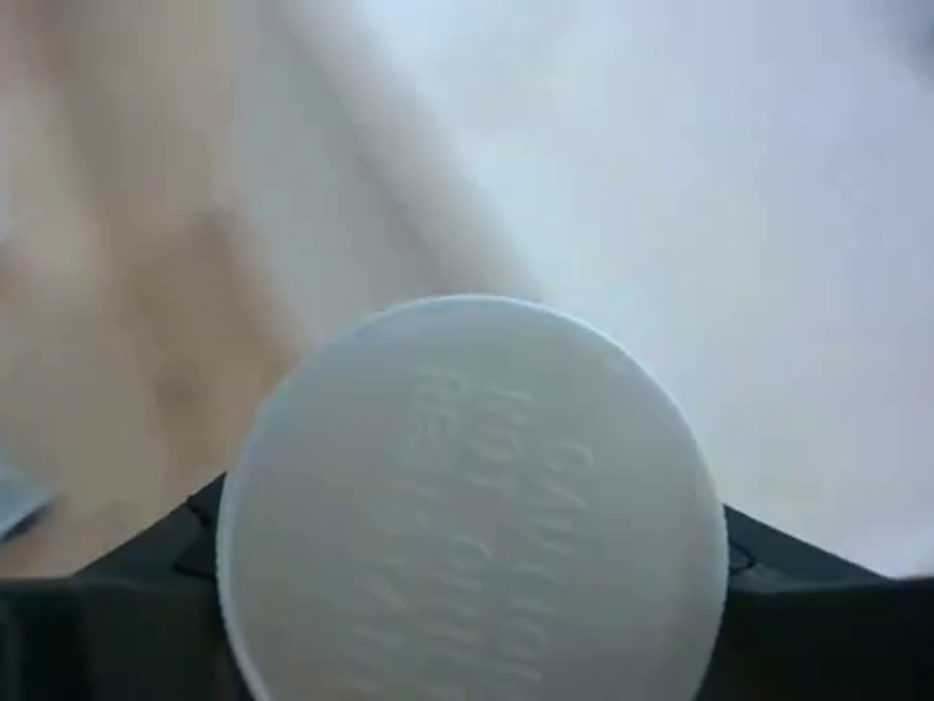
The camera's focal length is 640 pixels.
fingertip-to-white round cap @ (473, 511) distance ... 5.1 cm
